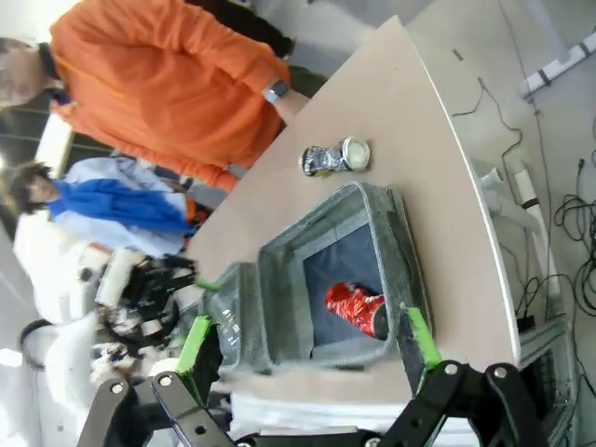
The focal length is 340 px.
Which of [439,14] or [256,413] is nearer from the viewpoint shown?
[256,413]

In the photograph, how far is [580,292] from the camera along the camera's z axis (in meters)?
0.81

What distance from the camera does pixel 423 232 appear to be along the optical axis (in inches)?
16.73

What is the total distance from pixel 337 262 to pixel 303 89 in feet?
1.85

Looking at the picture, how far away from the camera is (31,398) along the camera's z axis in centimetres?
334.6

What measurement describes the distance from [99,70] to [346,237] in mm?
665

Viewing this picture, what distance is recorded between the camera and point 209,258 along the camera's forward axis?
112.1cm

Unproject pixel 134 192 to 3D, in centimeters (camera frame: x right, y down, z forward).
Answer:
(-70.9, -16.2, 134.0)

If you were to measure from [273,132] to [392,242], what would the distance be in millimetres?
631

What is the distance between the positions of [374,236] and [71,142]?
6551 millimetres

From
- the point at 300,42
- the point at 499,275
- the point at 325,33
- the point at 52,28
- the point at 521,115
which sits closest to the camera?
the point at 499,275

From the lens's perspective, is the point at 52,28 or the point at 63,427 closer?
the point at 52,28

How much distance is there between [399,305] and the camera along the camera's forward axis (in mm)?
365

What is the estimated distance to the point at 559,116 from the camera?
2.989 feet

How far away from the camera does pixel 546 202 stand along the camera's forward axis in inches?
37.70

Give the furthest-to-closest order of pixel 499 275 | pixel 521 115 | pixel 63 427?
pixel 63 427
pixel 521 115
pixel 499 275

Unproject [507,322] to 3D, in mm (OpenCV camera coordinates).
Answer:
(227, 101, 308)

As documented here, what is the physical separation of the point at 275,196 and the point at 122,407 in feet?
2.35

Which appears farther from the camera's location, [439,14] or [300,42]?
[300,42]

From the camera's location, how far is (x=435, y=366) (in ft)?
0.32

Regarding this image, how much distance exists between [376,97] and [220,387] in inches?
34.91

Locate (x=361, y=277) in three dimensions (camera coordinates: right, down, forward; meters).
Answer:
(0.096, 0.071, 0.499)

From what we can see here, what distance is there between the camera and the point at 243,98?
32.45 inches
